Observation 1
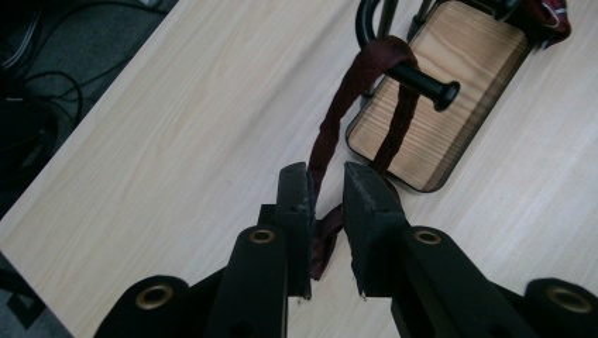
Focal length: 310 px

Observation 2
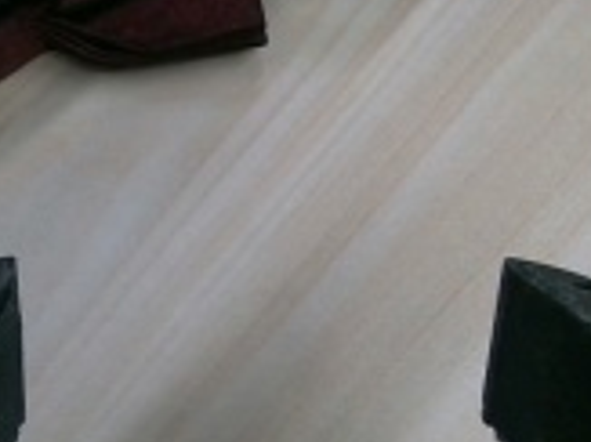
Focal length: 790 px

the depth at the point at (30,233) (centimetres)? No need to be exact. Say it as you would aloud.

Seventeen centimetres.

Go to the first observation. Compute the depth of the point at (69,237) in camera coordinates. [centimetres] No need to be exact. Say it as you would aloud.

Thirty-five centimetres.

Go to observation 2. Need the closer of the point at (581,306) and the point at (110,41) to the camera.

The point at (581,306).

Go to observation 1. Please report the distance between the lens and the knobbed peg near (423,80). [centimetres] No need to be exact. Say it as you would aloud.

Twelve centimetres.

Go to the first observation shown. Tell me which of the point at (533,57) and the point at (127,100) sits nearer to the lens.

The point at (533,57).

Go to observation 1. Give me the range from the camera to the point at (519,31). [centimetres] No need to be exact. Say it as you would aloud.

Thirty centimetres.

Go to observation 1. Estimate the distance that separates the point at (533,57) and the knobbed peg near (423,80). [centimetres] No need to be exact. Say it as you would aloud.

Twenty-seven centimetres.

